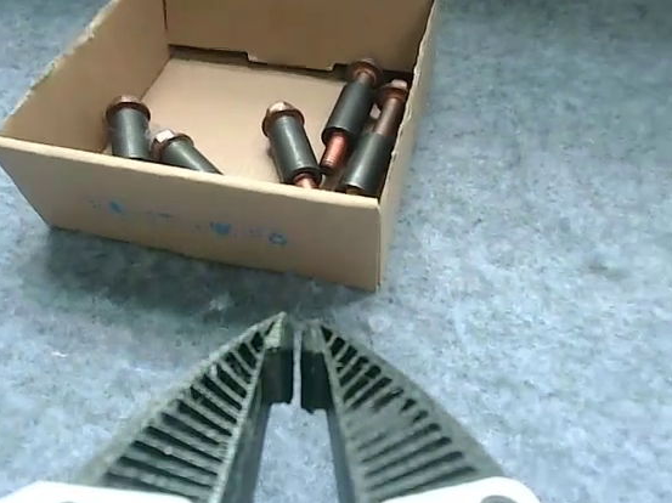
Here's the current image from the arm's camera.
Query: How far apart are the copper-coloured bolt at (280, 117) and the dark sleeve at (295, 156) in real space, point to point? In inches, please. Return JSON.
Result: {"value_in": 1}
